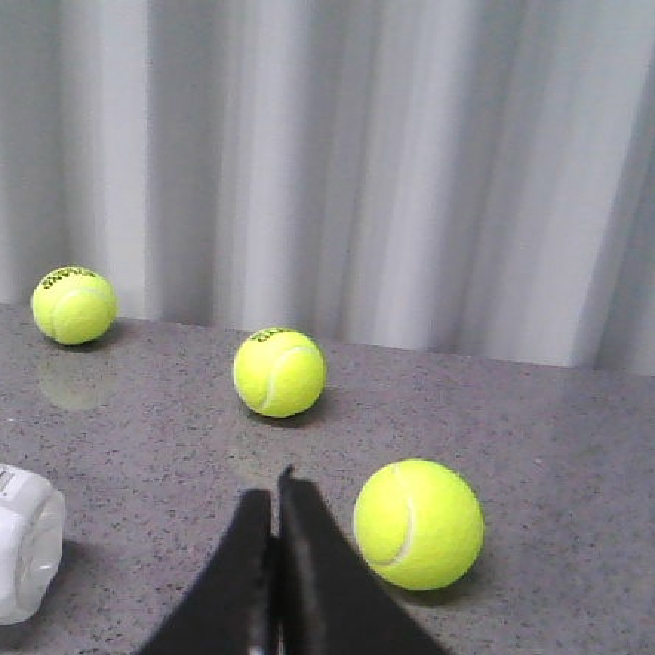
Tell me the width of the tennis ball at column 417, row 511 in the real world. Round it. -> I'd put it at 7 cm.
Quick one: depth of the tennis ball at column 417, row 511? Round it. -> Depth: 36 cm.
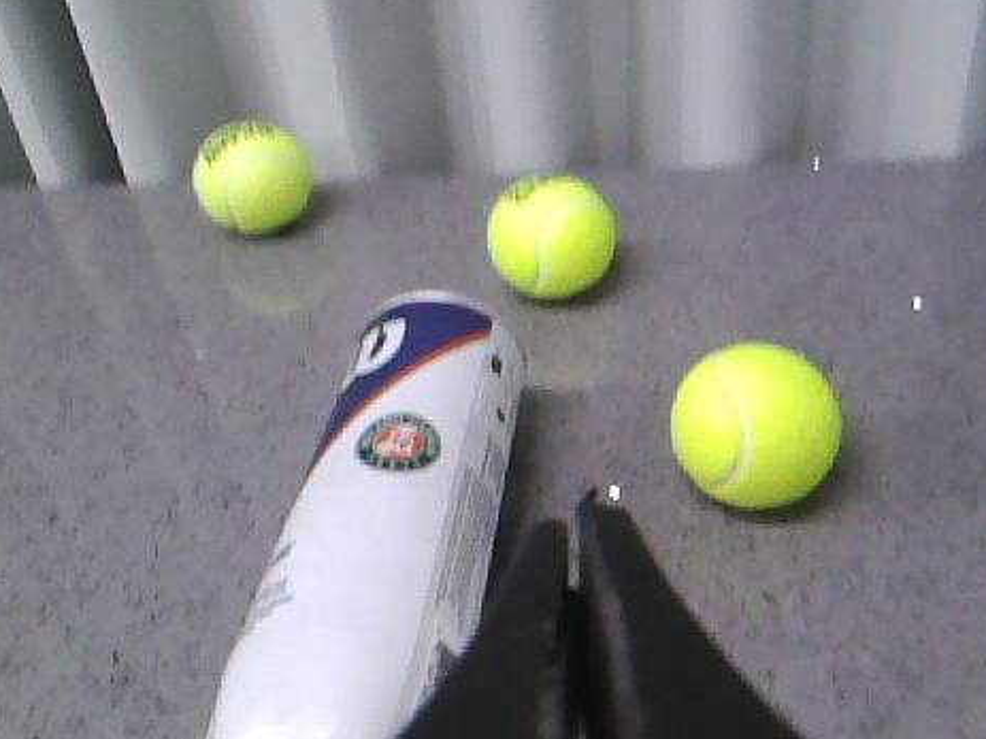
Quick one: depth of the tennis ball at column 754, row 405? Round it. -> Depth: 39 cm.
